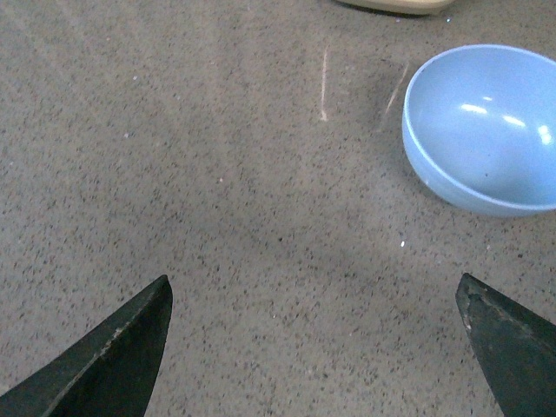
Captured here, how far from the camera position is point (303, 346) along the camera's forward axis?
222mm

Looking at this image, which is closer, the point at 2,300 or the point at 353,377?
the point at 353,377

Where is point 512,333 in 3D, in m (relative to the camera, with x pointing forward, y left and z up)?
(0.079, -0.054, -0.027)

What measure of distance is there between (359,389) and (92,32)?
16.12 inches

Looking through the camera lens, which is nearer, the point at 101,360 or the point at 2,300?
the point at 101,360

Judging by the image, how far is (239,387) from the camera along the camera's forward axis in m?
0.214

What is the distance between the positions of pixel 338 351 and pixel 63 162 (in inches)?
10.39

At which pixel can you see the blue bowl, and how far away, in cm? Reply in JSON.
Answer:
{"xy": [486, 130], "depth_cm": 28.7}

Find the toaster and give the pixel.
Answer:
(395, 4)

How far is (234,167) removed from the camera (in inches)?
11.08

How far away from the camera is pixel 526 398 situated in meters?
0.076

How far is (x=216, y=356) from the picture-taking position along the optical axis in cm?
22.1

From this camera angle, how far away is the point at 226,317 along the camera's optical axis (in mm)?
232

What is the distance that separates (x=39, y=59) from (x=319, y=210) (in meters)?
0.319

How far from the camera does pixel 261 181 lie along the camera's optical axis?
0.275 metres

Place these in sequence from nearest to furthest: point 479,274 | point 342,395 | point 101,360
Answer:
1. point 101,360
2. point 342,395
3. point 479,274

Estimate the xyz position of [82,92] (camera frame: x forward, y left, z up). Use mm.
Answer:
(322, 183, 113)

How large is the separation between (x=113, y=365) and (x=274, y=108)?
26.8 centimetres

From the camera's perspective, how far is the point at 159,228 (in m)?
0.260
